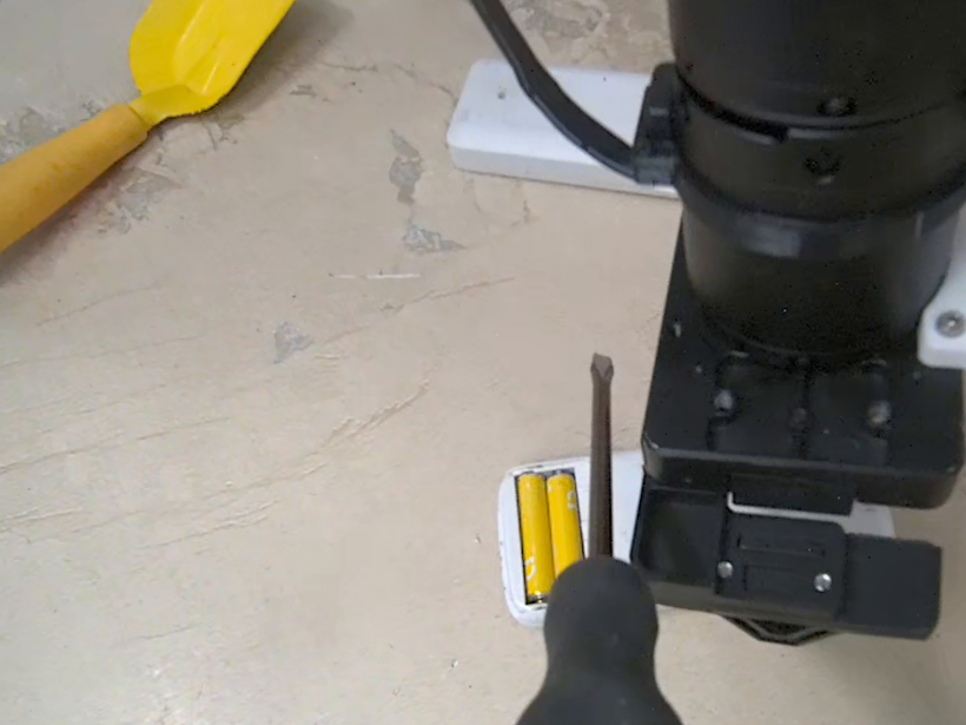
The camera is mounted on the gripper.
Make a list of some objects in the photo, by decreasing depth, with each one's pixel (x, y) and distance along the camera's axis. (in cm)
- yellow battery: [563, 508], 27.6 cm
- yellow battery: [540, 569], 26.8 cm

